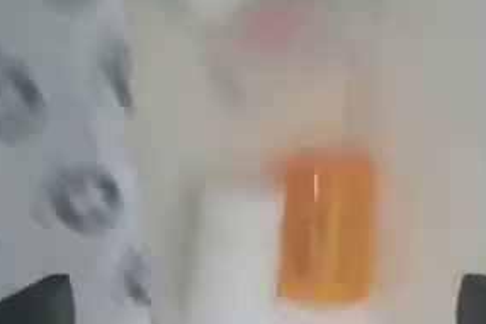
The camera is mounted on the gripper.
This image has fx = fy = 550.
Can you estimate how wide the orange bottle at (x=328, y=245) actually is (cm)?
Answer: 4.0 centimeters
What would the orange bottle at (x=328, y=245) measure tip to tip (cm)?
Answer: 6.8 centimeters
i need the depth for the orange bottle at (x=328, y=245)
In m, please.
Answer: 0.232 meters
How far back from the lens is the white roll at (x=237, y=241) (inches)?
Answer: 9.1 inches
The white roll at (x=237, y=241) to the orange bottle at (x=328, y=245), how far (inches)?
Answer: 1.5 inches
